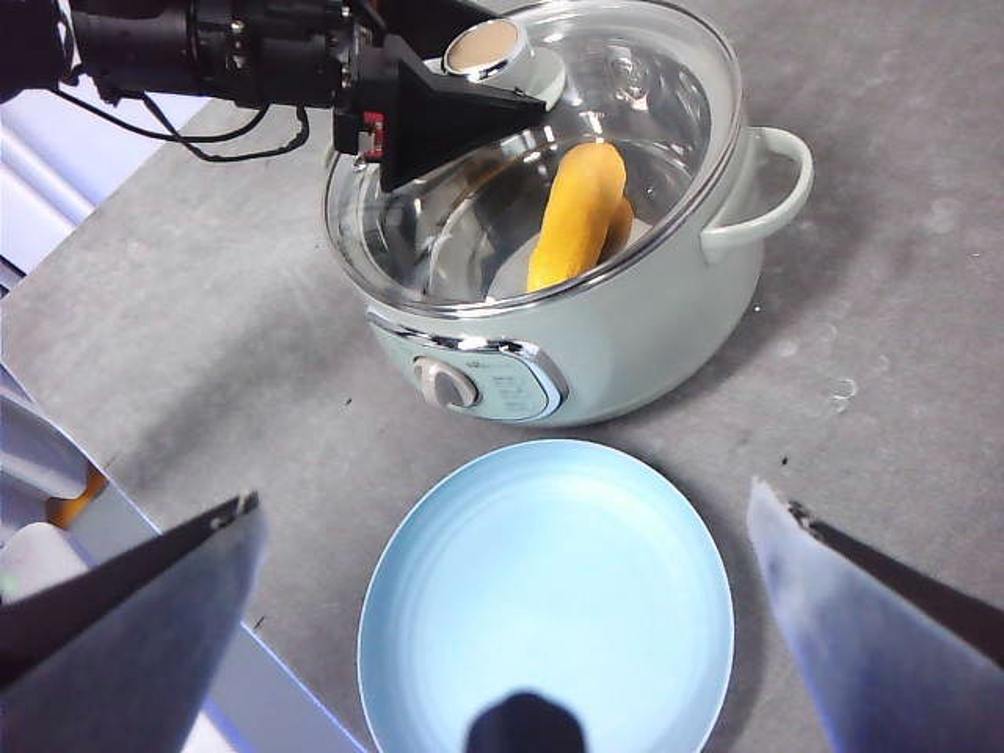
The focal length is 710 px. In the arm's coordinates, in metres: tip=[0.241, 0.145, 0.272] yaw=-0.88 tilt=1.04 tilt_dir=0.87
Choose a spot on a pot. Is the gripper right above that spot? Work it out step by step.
Pot: at (587, 349)
Going straight down, the gripper lands at: (666, 751)
Offset right in the image: about -0.007 m
Offset up in the image: about 0.164 m
Image right, in the arm's axes = (cos(yaw), sin(yaw)) = (cos(-0.88), sin(-0.88)) = (0.637, -0.771)
Image up, in the arm's axes = (-sin(yaw), cos(yaw)) = (0.771, 0.637)
Move = offset right * image right + offset up * image up = -0.007 * (0.637, -0.771) + 0.164 * (0.771, 0.637) = (0.122, 0.110) m
Goal = tip + move = (0.241, 0.145) + (0.122, 0.110) = (0.363, 0.255) m
Distance to move = sqrt(0.122^2 + 0.110^2) = 0.164 m
Lined up (within 0.02 m)? 0.164 >= 0.02, so no
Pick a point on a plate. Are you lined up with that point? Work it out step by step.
Plate: at (556, 573)
Going straight down, the gripper lands at: (666, 751)
Offset right in the image: about -0.049 m
Offset up in the image: about 0.088 m
Image right, in the arm's axes = (cos(yaw), sin(yaw)) = (cos(-0.88), sin(-0.88)) = (0.637, -0.771)
Image up, in the arm's axes = (-sin(yaw), cos(yaw)) = (0.771, 0.637)
Move = offset right * image right + offset up * image up = -0.049 * (0.637, -0.771) + 0.088 * (0.771, 0.637) = (0.037, 0.094) m
Goal = tip + move = (0.241, 0.145) + (0.037, 0.094) = (0.278, 0.239) m
Distance to move = sqrt(0.037^2 + 0.094^2) = 0.101 m
Lined up (within 0.02 m)? 0.101 >= 0.02, so no
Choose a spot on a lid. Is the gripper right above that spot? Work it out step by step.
Lid: at (436, 247)
Going straight down, the gripper lands at: (666, 751)
Offset right in the image: about -0.109 m
Offset up in the image: about 0.298 m
Image right, in the arm's axes = (cos(yaw), sin(yaw)) = (cos(-0.88), sin(-0.88)) = (0.637, -0.771)
Image up, in the arm's axes = (-sin(yaw), cos(yaw)) = (0.771, 0.637)
Move = offset right * image right + offset up * image up = -0.109 * (0.637, -0.771) + 0.298 * (0.771, 0.637) = (0.160, 0.274) m
Goal = tip + move = (0.241, 0.145) + (0.160, 0.274) = (0.401, 0.419) m
Distance to move = sqrt(0.160^2 + 0.274^2) = 0.317 m
Lined up (within 0.02 m)? 0.317 >= 0.02, so no
